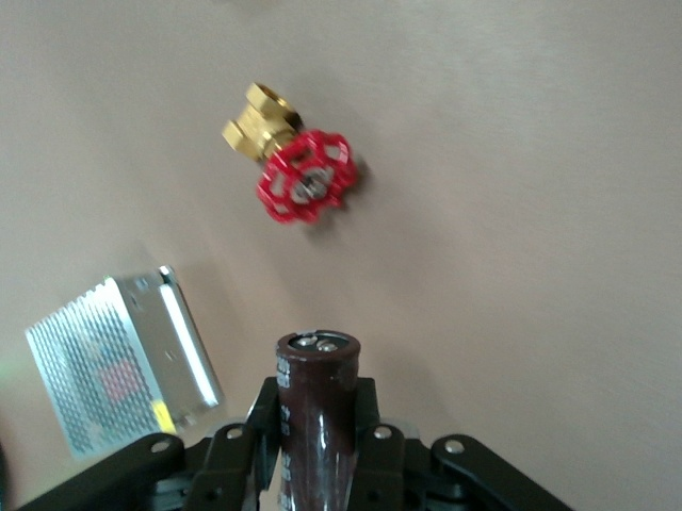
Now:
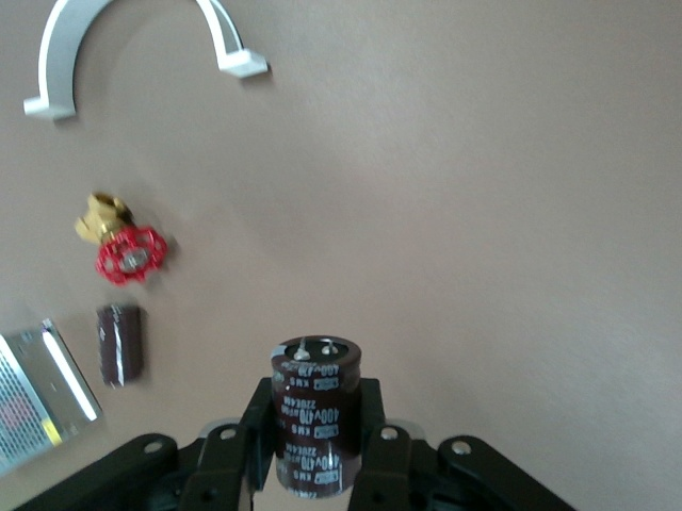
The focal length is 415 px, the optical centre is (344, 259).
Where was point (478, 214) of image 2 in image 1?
out of view
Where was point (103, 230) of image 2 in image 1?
[267, 138]
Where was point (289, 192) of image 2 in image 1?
[593, 87]
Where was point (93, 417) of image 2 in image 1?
[213, 405]
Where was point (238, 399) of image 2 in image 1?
[431, 421]
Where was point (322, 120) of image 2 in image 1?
out of view
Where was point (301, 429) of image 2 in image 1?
moved
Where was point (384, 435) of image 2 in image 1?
on the gripper
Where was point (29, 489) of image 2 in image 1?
hidden
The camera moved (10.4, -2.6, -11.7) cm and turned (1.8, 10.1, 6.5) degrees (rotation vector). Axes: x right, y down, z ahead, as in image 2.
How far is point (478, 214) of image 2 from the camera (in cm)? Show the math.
Match in image 1: out of view, so can't triangulate
Depth ≈ 27.5 cm
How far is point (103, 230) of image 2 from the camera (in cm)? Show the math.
Match in image 1: (267, 138)
Lens distortion: small
Without the rotation = (267, 138) rotated by (-1.8, -10.1, -6.5) degrees = (176, 160)
Parallax in x = 176 - 103 = 73 px
Pixels from centre = 176 - 344 = -168 px
Depth = (focal length × move right - pixels from centre × move ahead) / parallax = (415 × 10.4 - (-168) × (-11.7)) / 73 = (4316 - 1965.6) / 73 = 2350.4 / 73 = 32.2 cm
